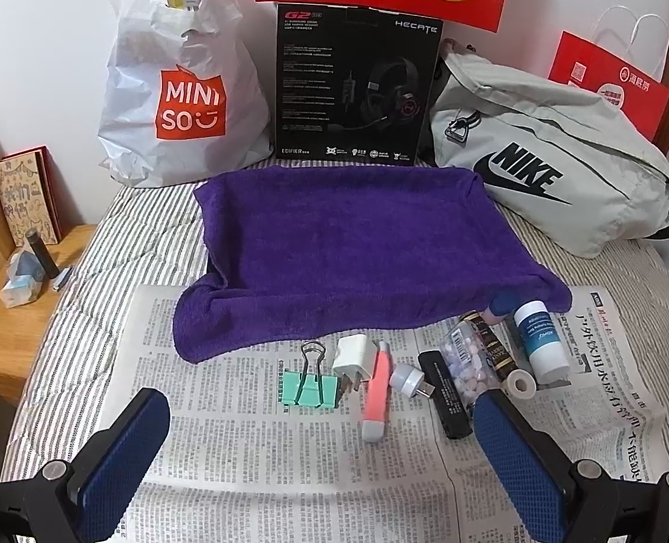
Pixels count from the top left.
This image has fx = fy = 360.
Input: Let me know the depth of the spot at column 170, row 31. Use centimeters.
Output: 27 centimeters
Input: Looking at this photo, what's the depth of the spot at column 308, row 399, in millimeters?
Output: 262 millimeters
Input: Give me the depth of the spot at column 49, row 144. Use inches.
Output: 21 inches
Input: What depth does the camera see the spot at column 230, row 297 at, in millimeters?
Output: 285 millimeters
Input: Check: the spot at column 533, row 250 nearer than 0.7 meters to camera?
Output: Yes
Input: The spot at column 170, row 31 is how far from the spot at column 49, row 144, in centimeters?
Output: 48 centimeters
